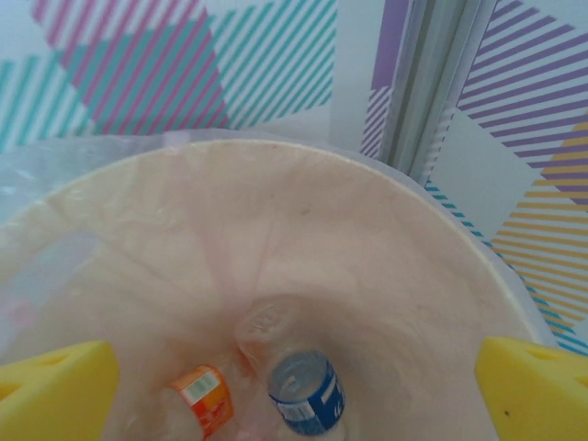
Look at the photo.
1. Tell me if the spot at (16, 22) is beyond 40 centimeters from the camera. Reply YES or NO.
NO
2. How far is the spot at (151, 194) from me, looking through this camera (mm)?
219
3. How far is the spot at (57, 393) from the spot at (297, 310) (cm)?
27.0
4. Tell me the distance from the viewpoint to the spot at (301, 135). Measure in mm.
316
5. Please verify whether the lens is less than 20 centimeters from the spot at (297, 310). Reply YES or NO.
NO
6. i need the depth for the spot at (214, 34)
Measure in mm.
222
